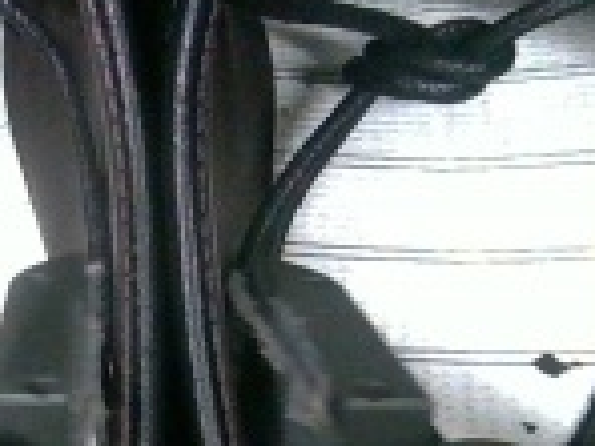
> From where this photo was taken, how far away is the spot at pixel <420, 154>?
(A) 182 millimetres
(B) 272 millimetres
(A)
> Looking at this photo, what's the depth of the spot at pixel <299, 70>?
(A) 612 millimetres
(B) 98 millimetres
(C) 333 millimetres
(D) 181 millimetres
(D)
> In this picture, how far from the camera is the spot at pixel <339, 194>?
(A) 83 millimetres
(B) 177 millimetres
(B)
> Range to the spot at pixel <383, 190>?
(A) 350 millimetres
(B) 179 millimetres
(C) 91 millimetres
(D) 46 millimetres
(B)
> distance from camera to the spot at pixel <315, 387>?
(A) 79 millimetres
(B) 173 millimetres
(A)
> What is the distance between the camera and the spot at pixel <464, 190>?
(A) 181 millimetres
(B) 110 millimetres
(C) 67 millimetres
(A)
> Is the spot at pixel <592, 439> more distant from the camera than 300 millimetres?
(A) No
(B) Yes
(A)
